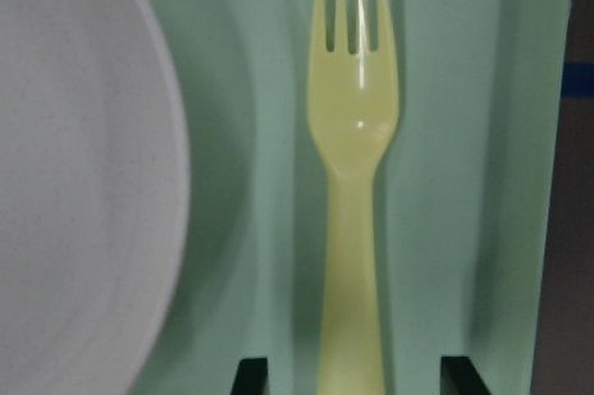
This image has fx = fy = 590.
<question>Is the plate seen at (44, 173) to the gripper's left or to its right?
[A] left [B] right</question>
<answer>A</answer>
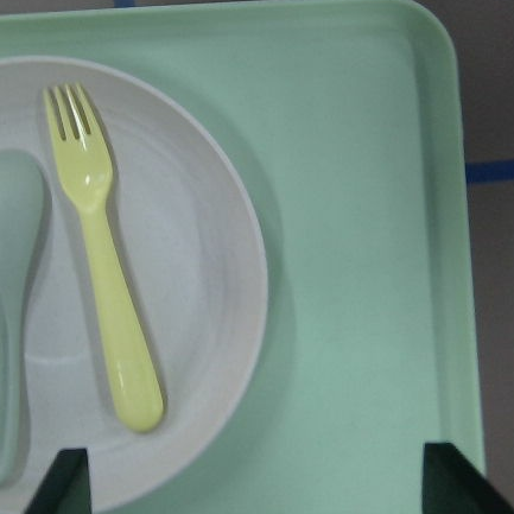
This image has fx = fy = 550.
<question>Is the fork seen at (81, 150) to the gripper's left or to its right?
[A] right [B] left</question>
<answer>B</answer>
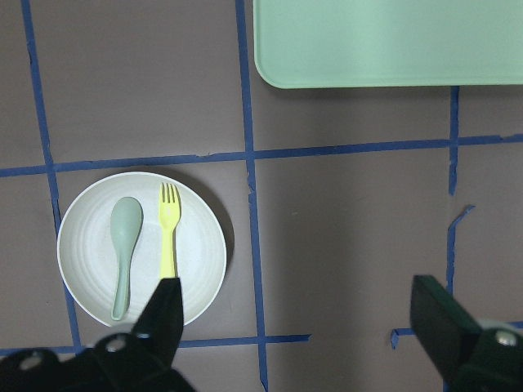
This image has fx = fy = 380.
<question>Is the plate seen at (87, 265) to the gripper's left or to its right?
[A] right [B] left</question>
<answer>B</answer>
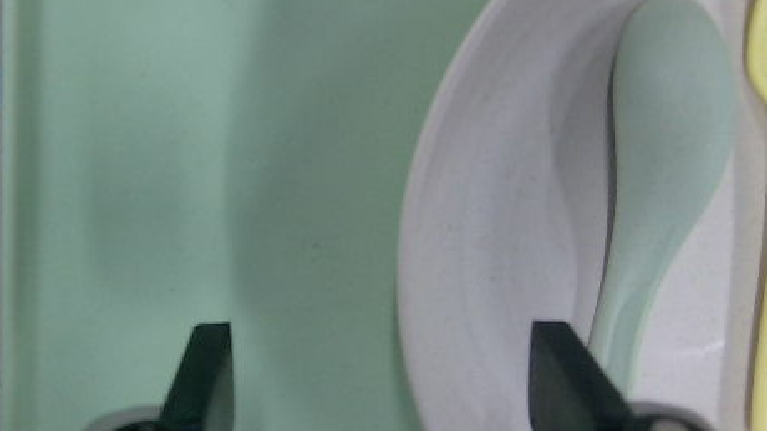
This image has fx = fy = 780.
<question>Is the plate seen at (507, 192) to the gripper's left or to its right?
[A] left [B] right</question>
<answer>B</answer>
